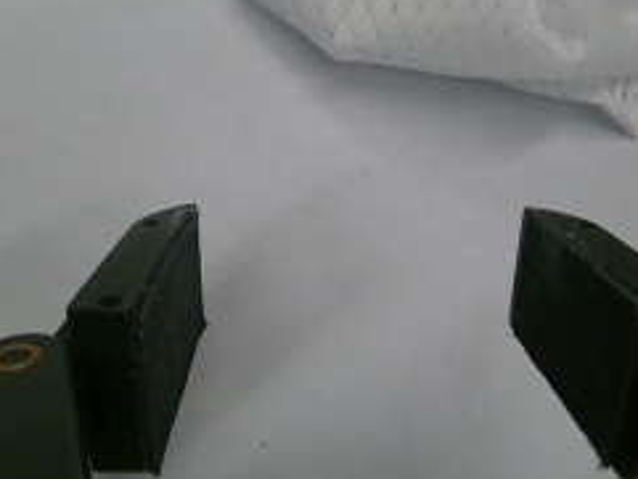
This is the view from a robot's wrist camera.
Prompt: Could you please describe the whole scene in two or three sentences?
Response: The view looks down at a plain, pale surface with soft shadows across it. Dark gripper parts reach in from the left and right sides, with nothing held between them. Part of a white, textured, crumpled-looking material is visible at the top right.

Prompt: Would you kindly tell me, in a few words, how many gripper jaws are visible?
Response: Two jaws.

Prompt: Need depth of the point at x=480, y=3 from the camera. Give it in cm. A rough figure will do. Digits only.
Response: 16

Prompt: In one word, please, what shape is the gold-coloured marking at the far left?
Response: Ring

